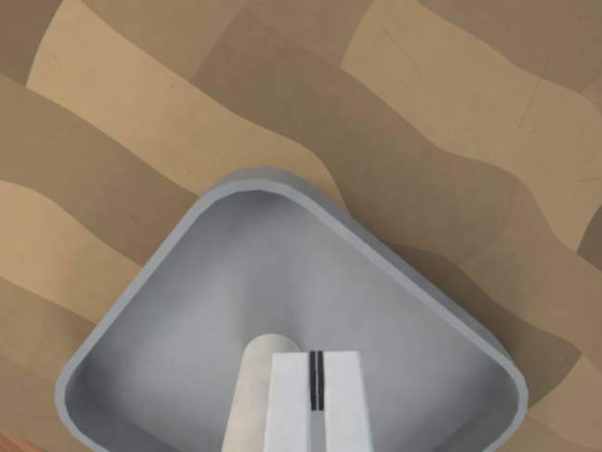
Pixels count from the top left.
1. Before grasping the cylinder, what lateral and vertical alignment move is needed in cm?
left by 2.5 centimeters; down by 3.0 centimeters
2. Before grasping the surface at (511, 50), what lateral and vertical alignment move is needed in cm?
right by 8.2 centimeters; up by 9.3 centimeters
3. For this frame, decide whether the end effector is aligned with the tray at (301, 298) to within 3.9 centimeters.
yes
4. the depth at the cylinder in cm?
approx. 18.4 centimeters
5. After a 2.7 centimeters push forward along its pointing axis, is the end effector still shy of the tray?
yes
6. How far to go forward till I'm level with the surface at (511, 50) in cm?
approx. 7.8 centimeters
